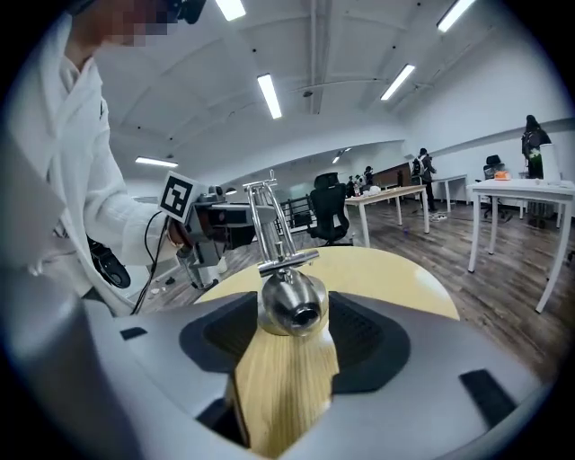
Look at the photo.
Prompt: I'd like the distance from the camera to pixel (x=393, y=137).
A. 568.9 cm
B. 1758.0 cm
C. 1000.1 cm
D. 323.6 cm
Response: D

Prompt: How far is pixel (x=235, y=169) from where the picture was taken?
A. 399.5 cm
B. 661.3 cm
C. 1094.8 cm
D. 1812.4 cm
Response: A

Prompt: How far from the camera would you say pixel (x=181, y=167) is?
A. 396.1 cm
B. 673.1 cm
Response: A

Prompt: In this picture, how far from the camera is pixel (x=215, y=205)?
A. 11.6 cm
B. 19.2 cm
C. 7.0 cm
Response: B

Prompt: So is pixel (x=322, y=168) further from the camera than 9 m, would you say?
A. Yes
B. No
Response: B

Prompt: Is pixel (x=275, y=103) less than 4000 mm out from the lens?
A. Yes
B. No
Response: A

